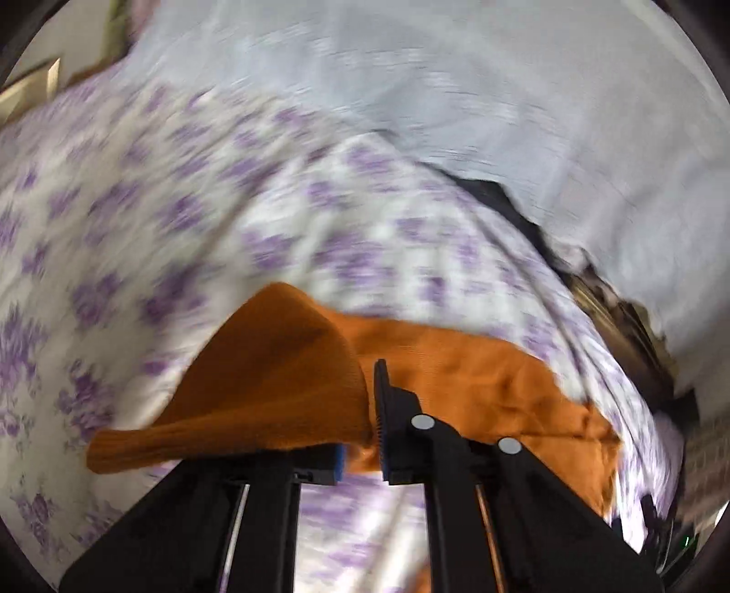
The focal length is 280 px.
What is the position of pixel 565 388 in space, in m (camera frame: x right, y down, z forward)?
(0.254, 0.111, 0.268)

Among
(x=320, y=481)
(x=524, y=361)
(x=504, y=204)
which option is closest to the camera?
(x=320, y=481)

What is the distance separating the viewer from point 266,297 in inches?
5.23

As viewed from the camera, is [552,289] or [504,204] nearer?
[552,289]

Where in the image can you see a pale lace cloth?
(502,82)

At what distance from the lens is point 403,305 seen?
223 millimetres

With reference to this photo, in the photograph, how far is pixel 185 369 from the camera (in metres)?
0.126

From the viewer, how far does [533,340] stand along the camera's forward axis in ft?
0.951

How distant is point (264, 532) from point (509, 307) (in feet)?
1.079

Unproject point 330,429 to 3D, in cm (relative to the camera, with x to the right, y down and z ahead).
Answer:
(-0.9, 3.8, 7.7)

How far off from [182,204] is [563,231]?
1.935ft

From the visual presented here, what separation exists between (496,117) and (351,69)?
26.4cm

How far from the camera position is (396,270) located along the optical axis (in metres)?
0.241

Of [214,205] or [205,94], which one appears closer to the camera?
[214,205]

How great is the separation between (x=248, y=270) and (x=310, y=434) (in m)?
0.142

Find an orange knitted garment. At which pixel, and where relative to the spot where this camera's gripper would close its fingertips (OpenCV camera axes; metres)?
(274, 374), offset (-0.035, -0.004, -0.024)

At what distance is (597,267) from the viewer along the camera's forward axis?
421 millimetres

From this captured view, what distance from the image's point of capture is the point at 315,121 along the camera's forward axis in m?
0.349

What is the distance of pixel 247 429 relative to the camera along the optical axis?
0.071 meters
